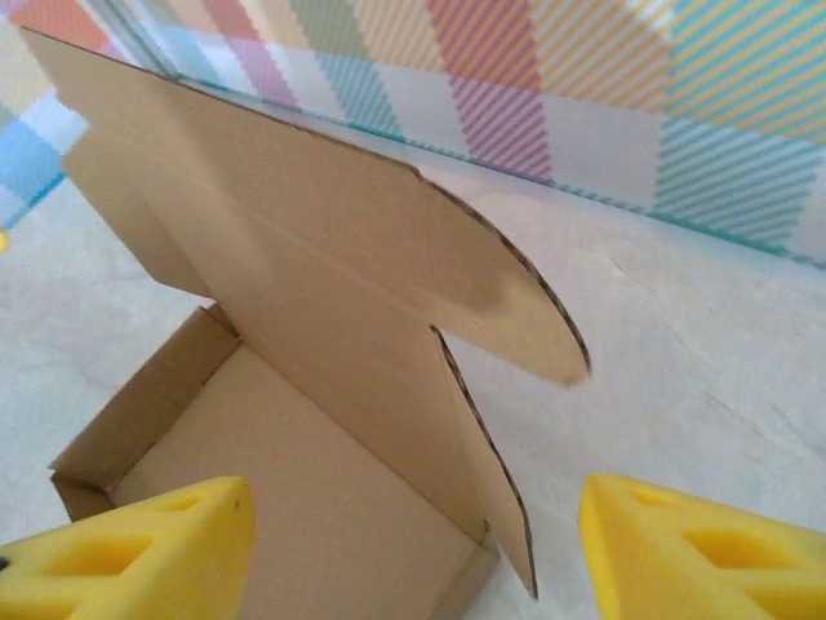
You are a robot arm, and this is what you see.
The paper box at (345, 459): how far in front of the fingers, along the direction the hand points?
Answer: 20.4 centimeters.
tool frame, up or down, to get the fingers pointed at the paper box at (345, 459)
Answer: Go down.
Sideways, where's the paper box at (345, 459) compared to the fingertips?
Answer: I'd say 4.6 centimeters to the left.
